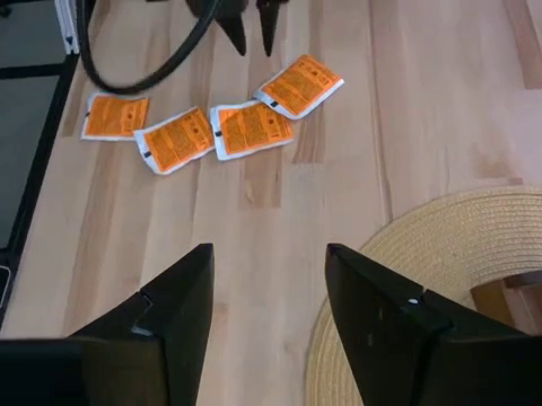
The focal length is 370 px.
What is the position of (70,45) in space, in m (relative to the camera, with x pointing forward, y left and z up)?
(0.468, 0.270, 0.212)

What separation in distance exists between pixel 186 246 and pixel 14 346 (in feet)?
1.086

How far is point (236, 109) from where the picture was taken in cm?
40.5

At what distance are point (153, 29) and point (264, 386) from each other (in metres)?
0.441

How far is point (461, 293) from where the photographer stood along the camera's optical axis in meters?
0.318

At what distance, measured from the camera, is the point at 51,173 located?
1.321ft

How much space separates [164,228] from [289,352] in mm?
168

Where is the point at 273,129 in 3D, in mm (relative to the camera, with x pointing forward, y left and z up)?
(390, -2, 78)

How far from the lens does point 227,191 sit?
14.72 inches

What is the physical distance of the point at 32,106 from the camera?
1534 millimetres

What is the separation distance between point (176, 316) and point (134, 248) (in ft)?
1.053

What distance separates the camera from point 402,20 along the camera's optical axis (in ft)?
1.412

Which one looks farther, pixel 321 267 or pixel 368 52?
pixel 368 52

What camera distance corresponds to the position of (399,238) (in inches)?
13.39

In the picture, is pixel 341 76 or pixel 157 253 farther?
pixel 341 76

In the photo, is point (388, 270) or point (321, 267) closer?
point (388, 270)

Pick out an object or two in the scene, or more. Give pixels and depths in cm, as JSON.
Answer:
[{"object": "woven mat", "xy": [470, 265], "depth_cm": 32.6}]

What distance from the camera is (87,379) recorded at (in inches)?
1.35
